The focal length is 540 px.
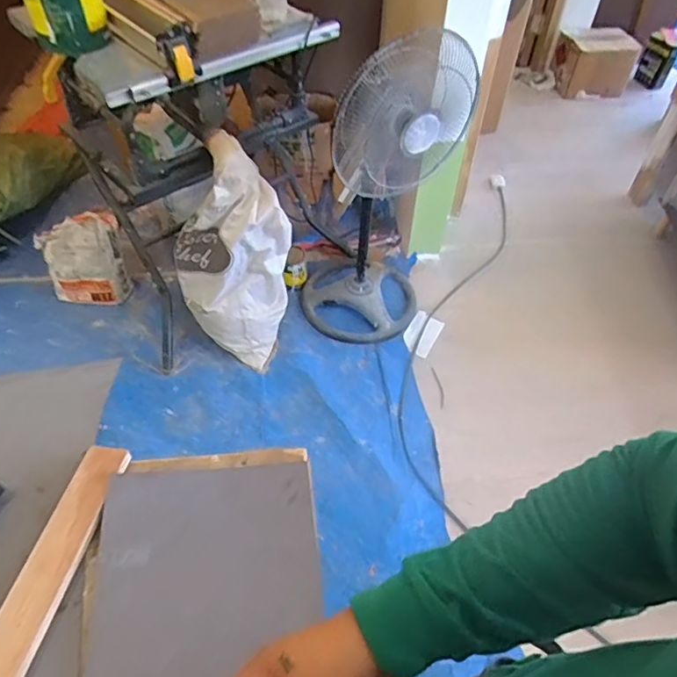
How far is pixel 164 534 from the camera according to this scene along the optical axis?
2.127 feet

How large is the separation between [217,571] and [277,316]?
1.223m

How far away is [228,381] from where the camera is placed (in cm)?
179.0

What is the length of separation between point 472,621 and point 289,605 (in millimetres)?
348

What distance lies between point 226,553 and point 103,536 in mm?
146

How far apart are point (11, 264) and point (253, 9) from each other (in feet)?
4.795

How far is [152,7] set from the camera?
1330 millimetres

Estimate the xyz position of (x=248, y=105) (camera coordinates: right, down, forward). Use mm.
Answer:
(-351, -901, 2096)

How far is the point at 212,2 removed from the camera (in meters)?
1.370

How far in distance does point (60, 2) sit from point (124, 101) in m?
0.262

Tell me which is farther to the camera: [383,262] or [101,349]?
[383,262]

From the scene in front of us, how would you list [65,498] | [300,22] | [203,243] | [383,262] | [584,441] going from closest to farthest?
[65,498] → [300,22] → [203,243] → [584,441] → [383,262]

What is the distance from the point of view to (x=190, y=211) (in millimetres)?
2137

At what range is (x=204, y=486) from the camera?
0.669 meters

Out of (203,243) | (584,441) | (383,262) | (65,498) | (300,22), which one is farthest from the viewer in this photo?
(383,262)

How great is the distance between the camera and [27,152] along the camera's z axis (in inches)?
90.74

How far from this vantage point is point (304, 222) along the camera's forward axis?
2.163 m

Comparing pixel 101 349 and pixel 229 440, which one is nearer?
pixel 229 440

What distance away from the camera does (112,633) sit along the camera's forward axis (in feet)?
1.955

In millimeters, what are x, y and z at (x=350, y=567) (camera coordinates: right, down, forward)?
(32, 593, 1397)

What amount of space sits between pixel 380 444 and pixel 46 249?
137.7cm

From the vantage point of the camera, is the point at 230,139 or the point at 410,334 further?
the point at 410,334

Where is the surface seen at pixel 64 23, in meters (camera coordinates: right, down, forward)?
(-0.643, -0.739, 1.264)
